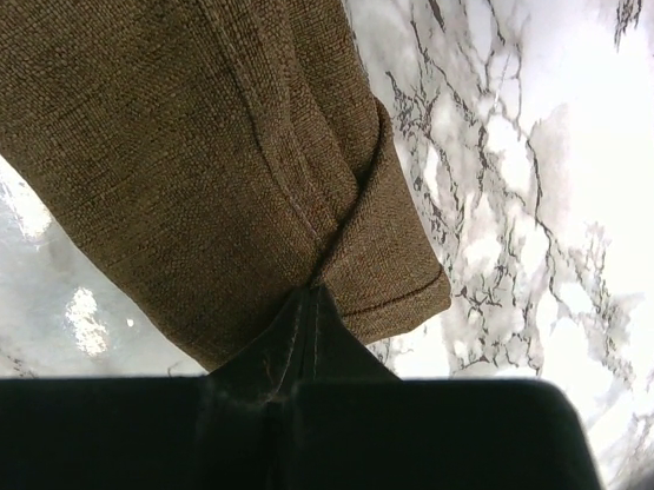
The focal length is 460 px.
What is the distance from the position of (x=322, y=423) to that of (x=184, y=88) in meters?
0.095

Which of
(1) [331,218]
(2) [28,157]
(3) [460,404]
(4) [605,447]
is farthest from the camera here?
(4) [605,447]

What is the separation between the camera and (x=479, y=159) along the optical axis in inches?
6.39

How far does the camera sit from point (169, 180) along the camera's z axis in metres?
0.116

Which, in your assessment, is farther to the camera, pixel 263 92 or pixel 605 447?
pixel 605 447

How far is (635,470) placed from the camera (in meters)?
0.317

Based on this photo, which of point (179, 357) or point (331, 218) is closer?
point (331, 218)

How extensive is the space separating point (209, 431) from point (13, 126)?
0.321ft

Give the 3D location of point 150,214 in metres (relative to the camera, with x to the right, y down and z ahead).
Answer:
(-0.045, -0.008, 0.118)

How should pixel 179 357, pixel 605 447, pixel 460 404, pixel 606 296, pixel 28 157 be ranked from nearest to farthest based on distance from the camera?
pixel 460 404 < pixel 28 157 < pixel 179 357 < pixel 606 296 < pixel 605 447

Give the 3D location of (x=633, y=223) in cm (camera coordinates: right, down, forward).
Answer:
(13.9, -1.0, 20.7)

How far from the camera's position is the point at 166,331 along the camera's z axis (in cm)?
13.5

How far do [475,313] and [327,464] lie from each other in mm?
176

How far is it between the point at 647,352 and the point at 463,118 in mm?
201

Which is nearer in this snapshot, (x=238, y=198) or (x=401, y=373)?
(x=238, y=198)

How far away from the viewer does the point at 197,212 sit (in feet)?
0.397

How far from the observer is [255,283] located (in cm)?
13.4

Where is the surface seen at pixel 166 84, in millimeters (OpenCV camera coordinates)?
(-37, -37, 106)

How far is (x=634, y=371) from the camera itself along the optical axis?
262 millimetres

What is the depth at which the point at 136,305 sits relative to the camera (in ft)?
0.463

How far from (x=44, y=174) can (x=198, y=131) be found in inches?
1.48

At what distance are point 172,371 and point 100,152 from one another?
0.259ft

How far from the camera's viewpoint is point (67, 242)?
0.415 feet
